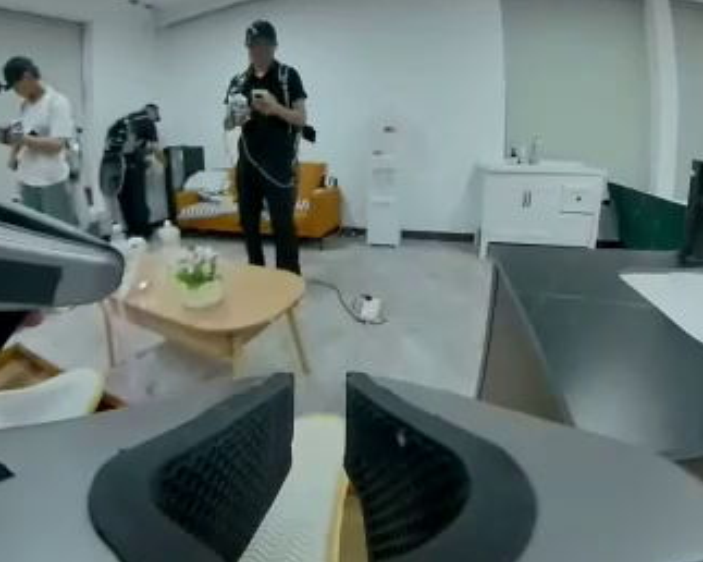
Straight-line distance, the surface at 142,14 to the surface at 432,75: three hundred fifty-seven centimetres.
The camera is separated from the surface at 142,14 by two hundred seventy-one centimetres.
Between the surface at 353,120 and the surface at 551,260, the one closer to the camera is the surface at 551,260.
